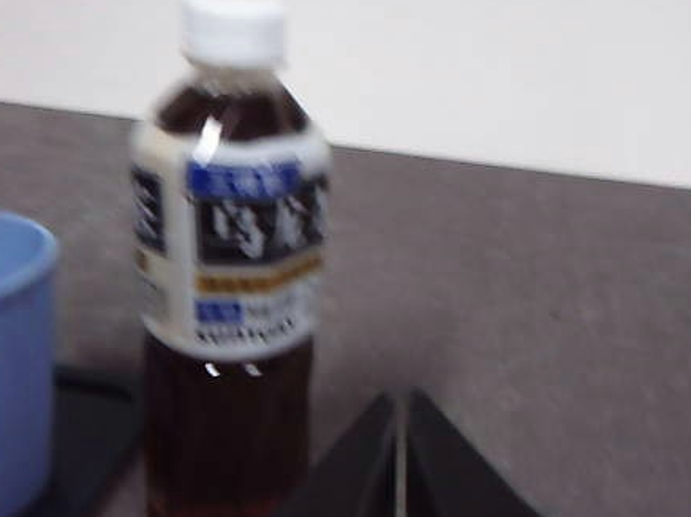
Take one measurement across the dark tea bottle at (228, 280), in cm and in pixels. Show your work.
Physical size ≈ 5.5 cm
Opposite edges: (143, 280), (318, 280)
Size in the image = 318 - 143 = 175 px
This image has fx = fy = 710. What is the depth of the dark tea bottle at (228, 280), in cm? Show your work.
Distance = focal length * physical size / size in the image = 710 * 5.5 / 175 = 22.3 cm
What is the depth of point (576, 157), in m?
0.710
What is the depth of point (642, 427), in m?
0.379
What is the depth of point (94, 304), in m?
0.428
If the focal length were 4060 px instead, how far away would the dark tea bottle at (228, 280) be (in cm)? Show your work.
Distance = focal length * physical size / size in the image = 4060 * 5.5 / 175 = 127.6 cm
